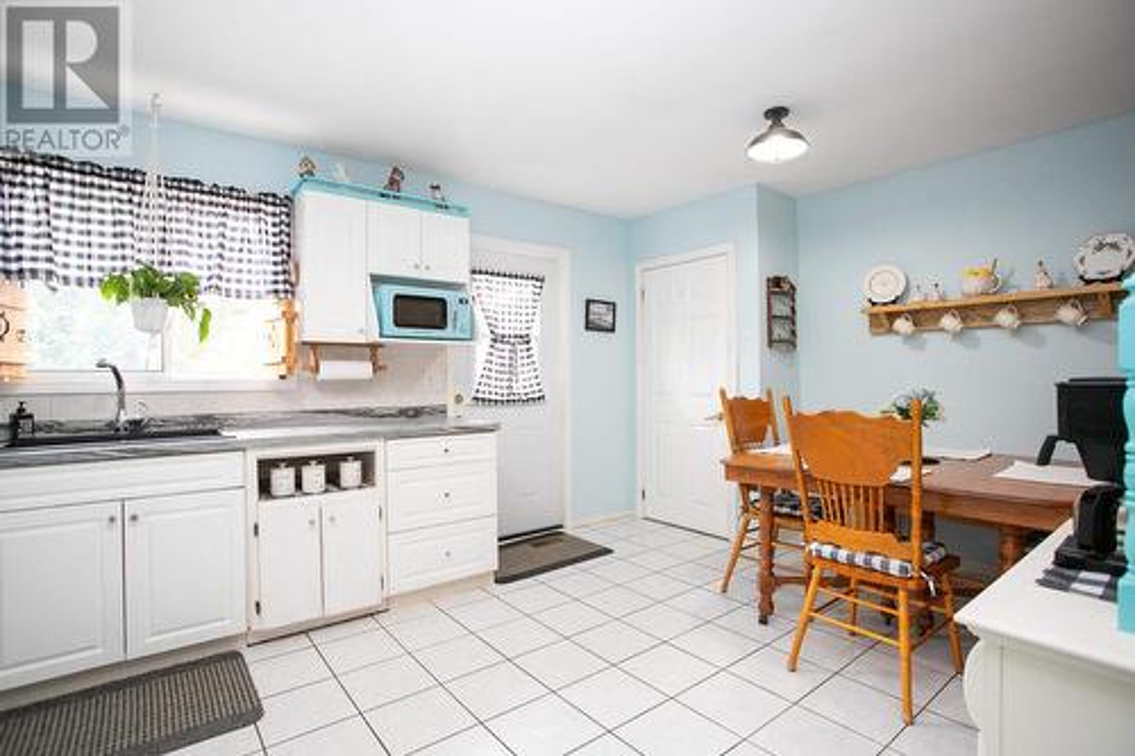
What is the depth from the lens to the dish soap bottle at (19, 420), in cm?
233.8
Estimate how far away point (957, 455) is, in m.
2.800
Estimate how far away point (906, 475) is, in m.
2.222
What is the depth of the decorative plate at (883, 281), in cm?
371.5
